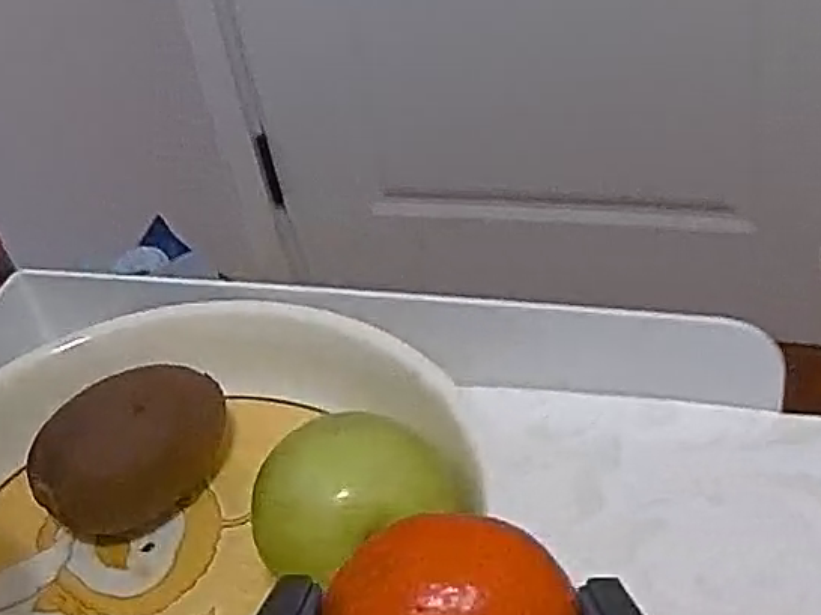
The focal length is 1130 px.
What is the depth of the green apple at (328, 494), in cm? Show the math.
Real size: about 5.0 cm
Endpoints: (253, 532), (429, 444)
Size in pixels = sqrt((429 - 253)^2 + (532 - 444)^2) = 197 px
Depth = focal length * real size / size in pixels = 1130 * 5.0 / 197 = 28.7 cm
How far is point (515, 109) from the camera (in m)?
1.308
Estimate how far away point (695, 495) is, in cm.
32.1
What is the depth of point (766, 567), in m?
0.298
